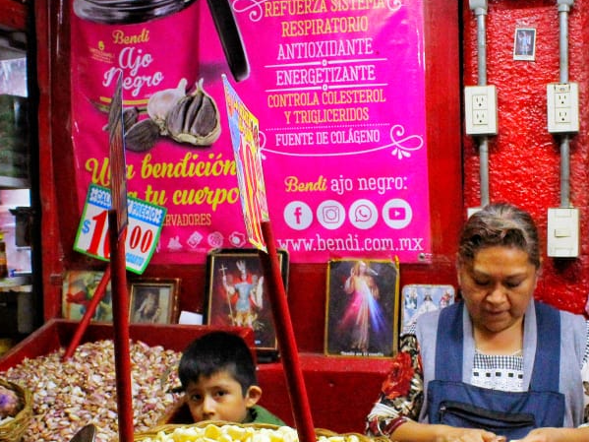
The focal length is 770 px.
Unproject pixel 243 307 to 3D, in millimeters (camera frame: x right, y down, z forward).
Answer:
(-208, 362, 3220)

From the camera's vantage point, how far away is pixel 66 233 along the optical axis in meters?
3.70

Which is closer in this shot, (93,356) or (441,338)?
(441,338)

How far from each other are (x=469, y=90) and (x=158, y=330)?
1.53m

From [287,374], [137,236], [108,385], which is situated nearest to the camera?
[287,374]

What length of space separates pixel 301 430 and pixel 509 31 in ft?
7.14

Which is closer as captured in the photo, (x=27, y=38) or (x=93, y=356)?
(x=93, y=356)

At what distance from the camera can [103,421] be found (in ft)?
8.79

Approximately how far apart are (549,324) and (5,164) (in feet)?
8.45

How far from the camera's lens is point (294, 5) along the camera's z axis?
10.6ft

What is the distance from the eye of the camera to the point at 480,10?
280 centimetres

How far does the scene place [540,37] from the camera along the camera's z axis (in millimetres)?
2756

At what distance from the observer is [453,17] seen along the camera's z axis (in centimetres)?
297

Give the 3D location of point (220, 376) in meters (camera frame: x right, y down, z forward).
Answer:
(-0.20, 0.43, 2.12)

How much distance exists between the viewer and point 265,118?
3270 mm

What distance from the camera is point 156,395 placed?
2737mm

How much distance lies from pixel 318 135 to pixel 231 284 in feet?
2.35

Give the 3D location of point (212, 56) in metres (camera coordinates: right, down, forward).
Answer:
(-0.34, -0.69, 3.40)

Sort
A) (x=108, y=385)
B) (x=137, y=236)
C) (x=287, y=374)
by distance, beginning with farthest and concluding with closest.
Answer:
1. (x=137, y=236)
2. (x=108, y=385)
3. (x=287, y=374)

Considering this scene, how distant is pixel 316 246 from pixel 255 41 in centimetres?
89

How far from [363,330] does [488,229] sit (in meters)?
1.12

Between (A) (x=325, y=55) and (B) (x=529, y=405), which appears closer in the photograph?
(B) (x=529, y=405)

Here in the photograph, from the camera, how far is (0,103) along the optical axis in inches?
145
